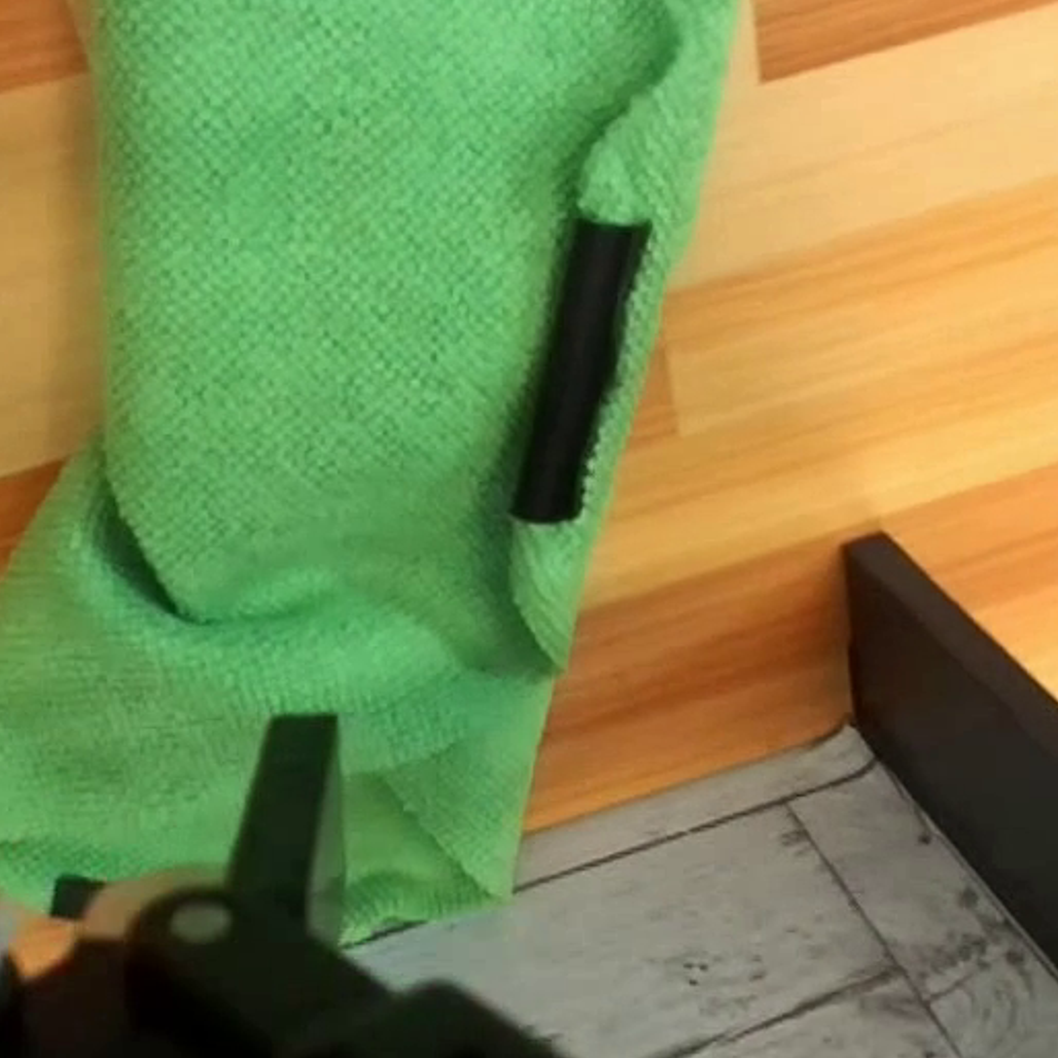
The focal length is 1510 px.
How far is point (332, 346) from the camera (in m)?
0.24
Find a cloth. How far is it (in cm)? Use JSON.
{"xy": [414, 38], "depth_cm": 21.8}
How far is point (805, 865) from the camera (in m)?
0.30
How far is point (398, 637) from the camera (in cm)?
26.4
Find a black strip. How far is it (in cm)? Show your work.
Position in the image: (608, 250)
Edges: (540, 521), (611, 224)
Apparent size = sqrt((611 - 540)^2 + (521 - 224)^2) = 305 px
Real size: about 4.8 cm
Depth = focal length * real size / apparent size = 1510 * 4.8 / 305 = 23.8 cm
